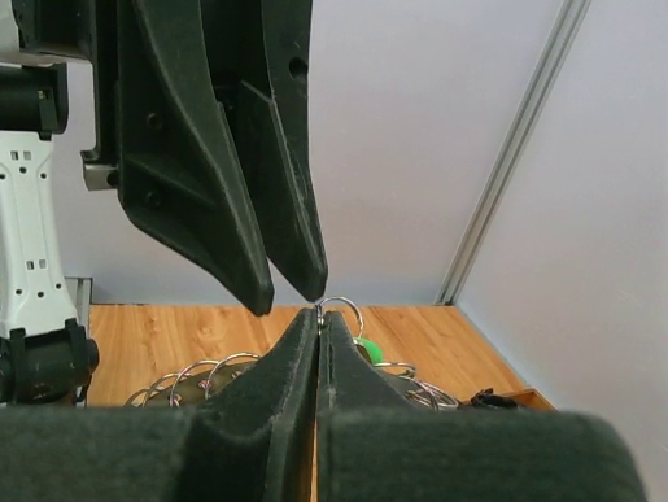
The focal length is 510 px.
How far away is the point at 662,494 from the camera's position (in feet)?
2.282

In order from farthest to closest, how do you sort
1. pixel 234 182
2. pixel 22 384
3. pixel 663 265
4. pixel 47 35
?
1. pixel 663 265
2. pixel 22 384
3. pixel 47 35
4. pixel 234 182

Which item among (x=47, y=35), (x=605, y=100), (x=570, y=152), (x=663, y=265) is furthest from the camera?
(x=570, y=152)

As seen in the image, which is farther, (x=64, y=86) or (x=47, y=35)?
(x=64, y=86)

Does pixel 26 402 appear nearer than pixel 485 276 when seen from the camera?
Yes

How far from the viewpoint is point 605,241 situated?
803 millimetres

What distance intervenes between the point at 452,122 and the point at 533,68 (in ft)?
0.600

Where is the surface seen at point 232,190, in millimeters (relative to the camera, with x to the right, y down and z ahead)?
(-31, -19, 156)

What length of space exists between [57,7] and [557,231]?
830 mm

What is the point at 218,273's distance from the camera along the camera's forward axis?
17.2 centimetres

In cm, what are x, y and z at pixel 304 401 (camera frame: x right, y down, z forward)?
(-0.5, 2.5, 8.4)

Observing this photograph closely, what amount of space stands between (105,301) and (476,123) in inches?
28.84

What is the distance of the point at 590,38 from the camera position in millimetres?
849

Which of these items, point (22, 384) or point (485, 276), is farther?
point (485, 276)

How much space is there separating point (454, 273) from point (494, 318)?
0.459ft

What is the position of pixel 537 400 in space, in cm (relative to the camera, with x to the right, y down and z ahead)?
(32.5, 23.8, 79.3)

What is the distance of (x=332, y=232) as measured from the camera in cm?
95.0

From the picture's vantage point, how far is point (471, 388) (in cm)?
85.0

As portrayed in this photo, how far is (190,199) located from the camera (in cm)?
17.7

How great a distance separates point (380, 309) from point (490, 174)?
1.147 feet

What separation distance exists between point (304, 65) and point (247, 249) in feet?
0.240

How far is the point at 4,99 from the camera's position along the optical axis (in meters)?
0.460

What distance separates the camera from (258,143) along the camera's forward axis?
0.177 metres
